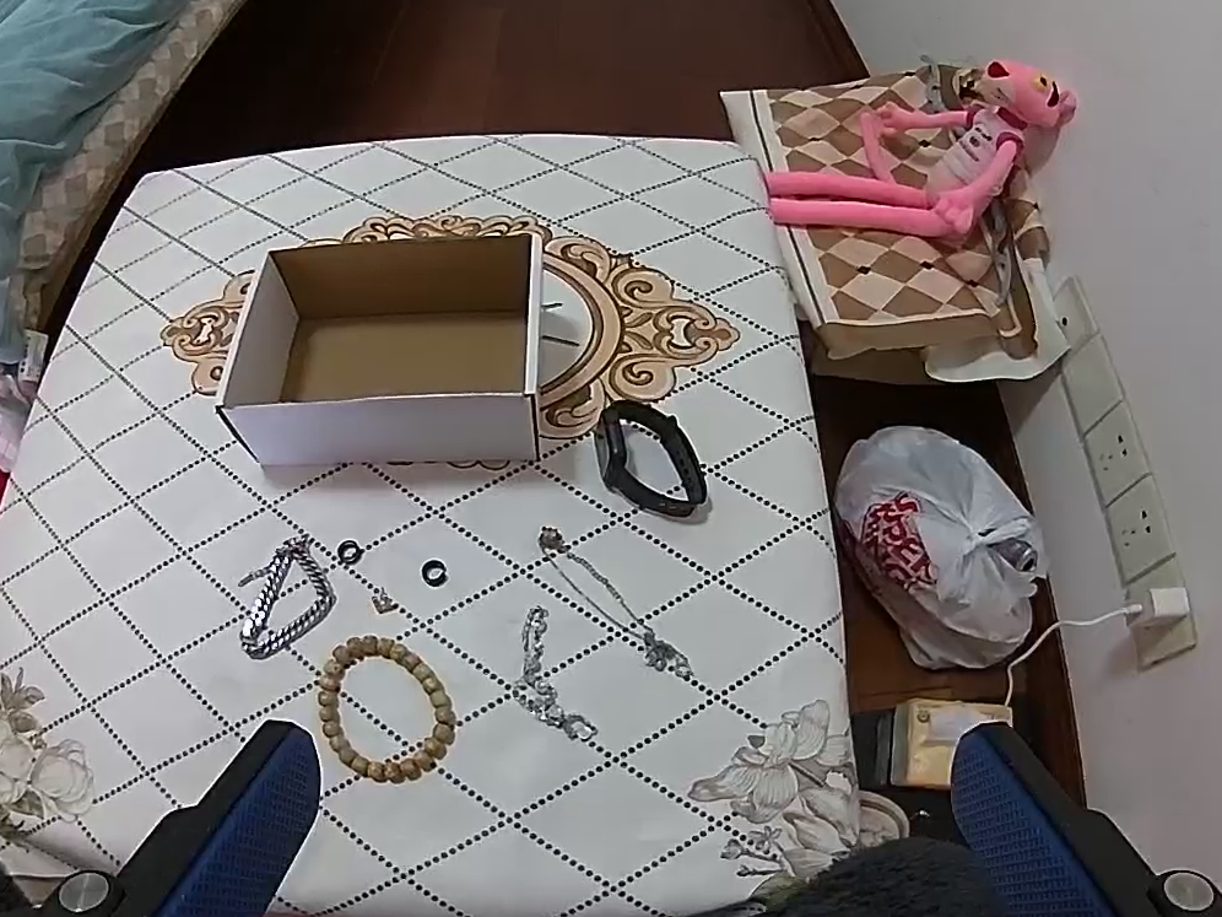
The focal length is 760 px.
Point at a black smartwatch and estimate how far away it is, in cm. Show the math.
Location: (610, 438)
Edge pixels: (597, 426), (707, 493)
Span in pixels = sqrt((707 - 597)^2 + (493 - 426)^2) = 129 px
True span ≈ 7.4 cm
Depth = focal length * true span / span in pixels = 760 * 7.4 / 129 = 43.6 cm
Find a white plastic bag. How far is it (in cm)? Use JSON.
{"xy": [944, 544], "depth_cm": 72.7}
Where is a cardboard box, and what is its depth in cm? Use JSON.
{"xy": [365, 350], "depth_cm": 47.6}
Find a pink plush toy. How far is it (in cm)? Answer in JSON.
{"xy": [998, 139], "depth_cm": 75.6}
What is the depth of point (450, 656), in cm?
39.9
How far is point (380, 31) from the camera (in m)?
1.40
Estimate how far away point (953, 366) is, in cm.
82.5
